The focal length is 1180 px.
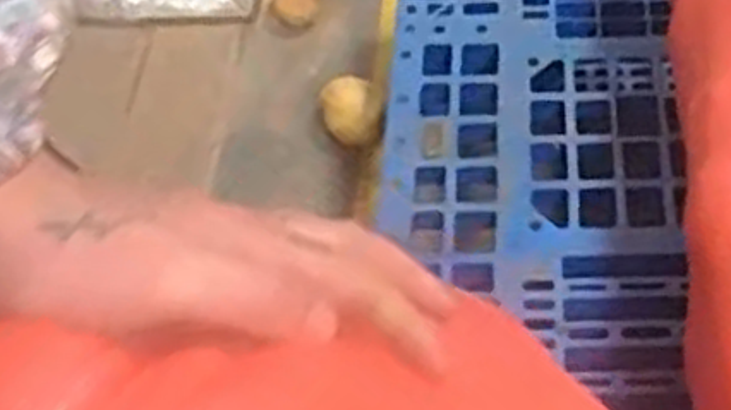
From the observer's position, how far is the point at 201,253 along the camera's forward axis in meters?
0.397

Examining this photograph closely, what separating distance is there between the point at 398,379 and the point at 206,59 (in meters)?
1.127

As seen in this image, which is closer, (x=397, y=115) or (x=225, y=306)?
(x=225, y=306)

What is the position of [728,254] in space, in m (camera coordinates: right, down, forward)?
(0.263, 0.037, 0.838)

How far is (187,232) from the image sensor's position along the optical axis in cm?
40.0

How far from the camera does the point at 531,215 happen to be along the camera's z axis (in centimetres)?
110.6

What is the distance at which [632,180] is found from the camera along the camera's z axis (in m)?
1.101

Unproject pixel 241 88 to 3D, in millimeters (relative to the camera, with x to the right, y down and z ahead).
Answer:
(-153, -146, 1486)

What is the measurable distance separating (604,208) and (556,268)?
0.252 feet

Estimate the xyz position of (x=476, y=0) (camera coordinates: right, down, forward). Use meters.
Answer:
(0.119, -0.221, 1.262)

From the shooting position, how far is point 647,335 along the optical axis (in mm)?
1023

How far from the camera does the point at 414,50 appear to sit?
1.243 meters

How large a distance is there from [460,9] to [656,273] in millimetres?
391

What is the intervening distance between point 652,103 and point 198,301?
855 millimetres

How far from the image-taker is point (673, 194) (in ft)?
3.558

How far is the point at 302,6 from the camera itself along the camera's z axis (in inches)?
58.21

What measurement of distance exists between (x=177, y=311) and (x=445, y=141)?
0.799m

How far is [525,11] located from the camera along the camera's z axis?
125.5cm

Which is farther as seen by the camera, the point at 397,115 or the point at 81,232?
the point at 397,115

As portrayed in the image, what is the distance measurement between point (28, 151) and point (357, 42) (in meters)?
1.057

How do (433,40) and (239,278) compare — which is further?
(433,40)
